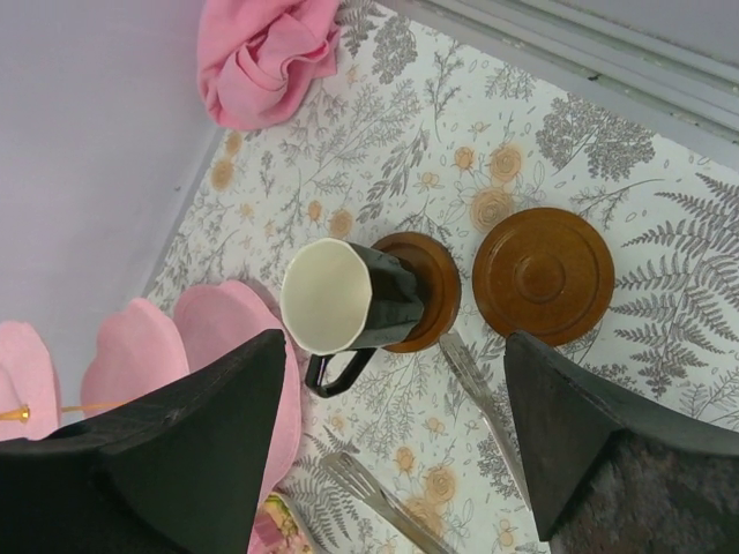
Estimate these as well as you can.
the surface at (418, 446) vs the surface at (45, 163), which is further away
surface at (45, 163)
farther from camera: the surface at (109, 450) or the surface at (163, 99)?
surface at (163, 99)
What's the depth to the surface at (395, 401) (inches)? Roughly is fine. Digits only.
18
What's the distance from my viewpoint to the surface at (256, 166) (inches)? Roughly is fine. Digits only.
23
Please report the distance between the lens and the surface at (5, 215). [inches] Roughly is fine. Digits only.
21
